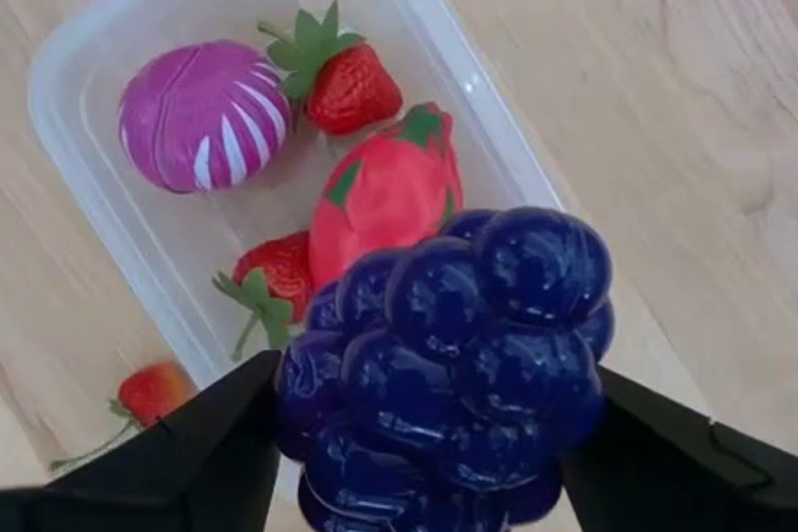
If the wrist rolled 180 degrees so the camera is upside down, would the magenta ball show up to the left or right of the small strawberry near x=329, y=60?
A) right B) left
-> A
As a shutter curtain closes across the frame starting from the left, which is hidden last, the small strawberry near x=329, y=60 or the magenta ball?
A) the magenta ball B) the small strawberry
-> B
